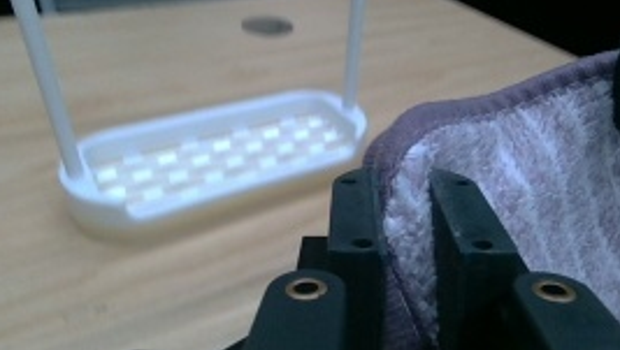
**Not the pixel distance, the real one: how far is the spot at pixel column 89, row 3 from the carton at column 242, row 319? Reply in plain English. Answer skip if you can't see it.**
skip

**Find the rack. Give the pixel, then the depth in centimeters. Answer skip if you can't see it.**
column 207, row 161, 29 cm

